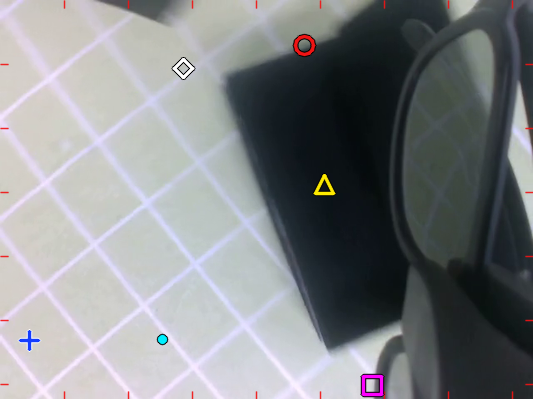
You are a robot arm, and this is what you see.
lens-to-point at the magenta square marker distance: 30 centimetres
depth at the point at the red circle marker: 30 centimetres
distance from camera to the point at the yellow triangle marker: 28 centimetres
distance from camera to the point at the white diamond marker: 30 centimetres
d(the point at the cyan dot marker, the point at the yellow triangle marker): 14 centimetres
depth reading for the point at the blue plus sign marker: 30 centimetres
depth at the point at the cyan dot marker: 30 centimetres
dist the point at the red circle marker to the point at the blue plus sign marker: 24 centimetres
